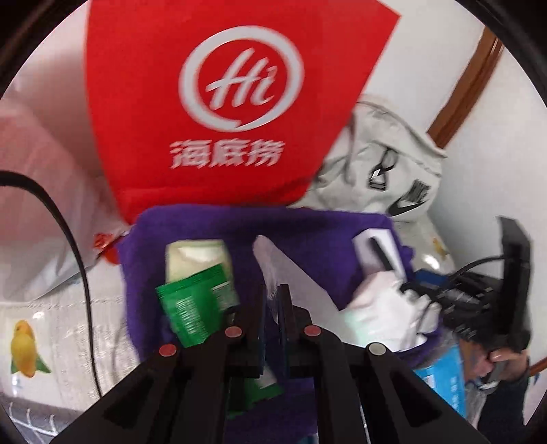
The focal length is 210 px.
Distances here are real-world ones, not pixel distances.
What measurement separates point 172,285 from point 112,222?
0.391ft

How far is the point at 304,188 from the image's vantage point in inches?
9.89

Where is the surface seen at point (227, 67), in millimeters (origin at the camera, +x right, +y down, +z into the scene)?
(-27, -109, 99)

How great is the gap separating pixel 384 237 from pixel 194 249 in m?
0.229

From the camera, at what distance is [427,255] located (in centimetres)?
33.8

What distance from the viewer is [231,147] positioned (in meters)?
0.160

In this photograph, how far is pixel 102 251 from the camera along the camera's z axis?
0.536 ft

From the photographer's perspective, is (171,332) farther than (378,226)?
No

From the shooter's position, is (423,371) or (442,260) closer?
(423,371)

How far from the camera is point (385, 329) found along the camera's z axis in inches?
6.59

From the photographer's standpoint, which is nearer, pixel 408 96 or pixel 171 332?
pixel 171 332

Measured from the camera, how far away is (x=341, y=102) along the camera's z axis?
0.150m

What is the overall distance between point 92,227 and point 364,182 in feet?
1.065

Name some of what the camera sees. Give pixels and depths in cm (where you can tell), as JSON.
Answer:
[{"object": "grey Nike backpack", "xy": [386, 171], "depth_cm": 24.8}, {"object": "translucent drawstring pouch", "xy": [291, 273], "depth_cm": 16.5}, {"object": "black cable", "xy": [70, 239]}, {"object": "green packet", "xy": [195, 304], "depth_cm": 14.2}, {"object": "blue box", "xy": [444, 379]}, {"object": "purple towel", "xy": [308, 236], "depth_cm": 24.7}]

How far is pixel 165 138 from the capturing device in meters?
0.130

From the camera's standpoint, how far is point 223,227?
0.198 m

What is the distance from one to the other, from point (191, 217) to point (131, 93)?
0.400 feet

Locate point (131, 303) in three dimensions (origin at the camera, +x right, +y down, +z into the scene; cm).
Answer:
(-10.4, 4.9, 12.7)
